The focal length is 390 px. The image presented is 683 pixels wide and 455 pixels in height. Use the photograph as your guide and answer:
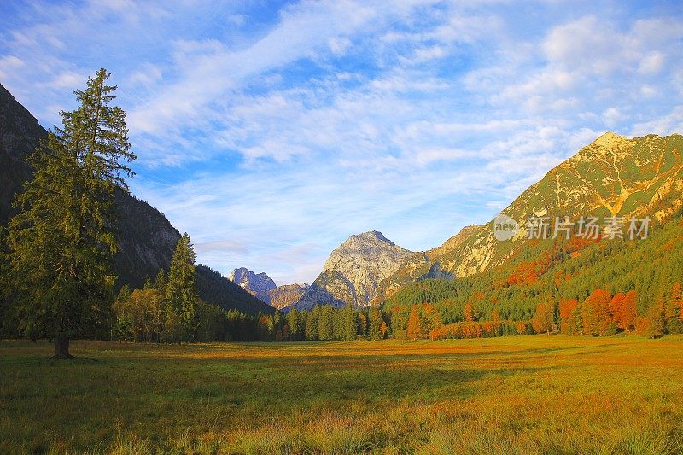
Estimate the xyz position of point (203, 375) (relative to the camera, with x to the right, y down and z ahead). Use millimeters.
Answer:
(-8339, 8933, 23547)

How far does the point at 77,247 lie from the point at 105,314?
5.07 meters

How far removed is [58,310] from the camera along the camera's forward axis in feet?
84.0

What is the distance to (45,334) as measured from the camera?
85.9 ft

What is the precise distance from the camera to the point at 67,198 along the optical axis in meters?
27.4

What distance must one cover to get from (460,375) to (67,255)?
28.0 meters

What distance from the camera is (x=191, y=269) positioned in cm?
6906

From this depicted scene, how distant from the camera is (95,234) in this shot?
28.2 meters

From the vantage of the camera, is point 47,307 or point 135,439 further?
point 47,307

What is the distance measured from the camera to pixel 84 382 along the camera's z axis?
17953 millimetres

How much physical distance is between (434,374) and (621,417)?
55.7 ft

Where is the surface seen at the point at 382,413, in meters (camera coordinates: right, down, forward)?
(1.37, 6.14, 12.84)

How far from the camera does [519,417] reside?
39.6 ft

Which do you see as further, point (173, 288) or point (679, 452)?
point (173, 288)

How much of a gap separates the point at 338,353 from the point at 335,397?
4091 centimetres

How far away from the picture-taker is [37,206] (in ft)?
88.3

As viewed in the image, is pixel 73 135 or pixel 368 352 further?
pixel 368 352

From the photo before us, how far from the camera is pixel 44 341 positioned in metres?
57.7

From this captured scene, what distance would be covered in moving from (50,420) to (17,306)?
64.9 ft

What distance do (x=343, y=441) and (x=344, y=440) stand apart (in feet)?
0.08

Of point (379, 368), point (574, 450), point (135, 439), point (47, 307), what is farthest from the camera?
point (379, 368)

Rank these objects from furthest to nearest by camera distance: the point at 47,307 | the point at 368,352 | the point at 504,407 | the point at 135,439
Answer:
1. the point at 368,352
2. the point at 47,307
3. the point at 504,407
4. the point at 135,439

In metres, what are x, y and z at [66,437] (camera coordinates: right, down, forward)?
(-6.50, 4.96, 9.19)
